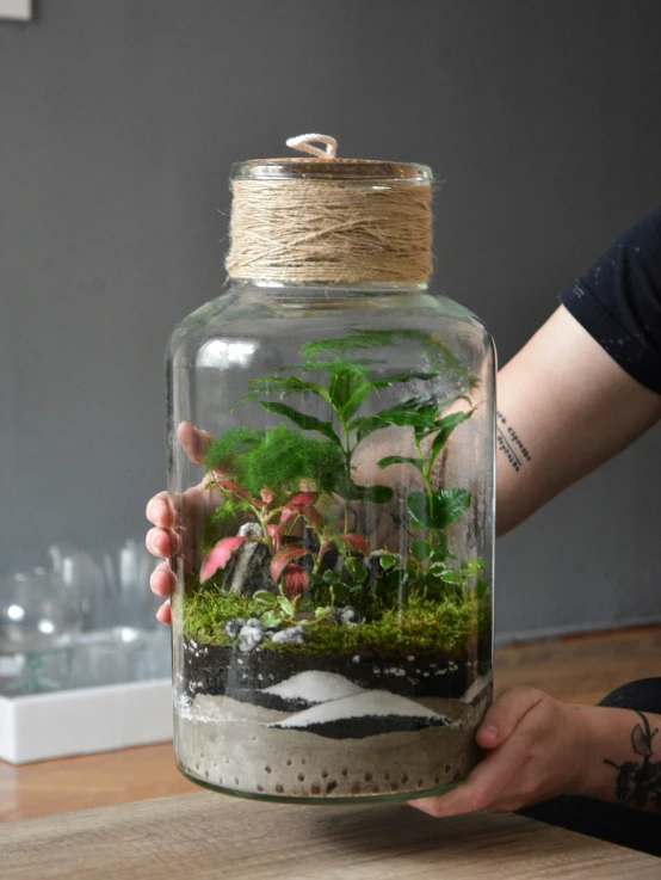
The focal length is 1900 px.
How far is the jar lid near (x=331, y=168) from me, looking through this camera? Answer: approximately 1047 mm
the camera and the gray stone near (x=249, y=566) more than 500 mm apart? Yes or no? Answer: yes
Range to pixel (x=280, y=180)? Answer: approximately 1054 mm
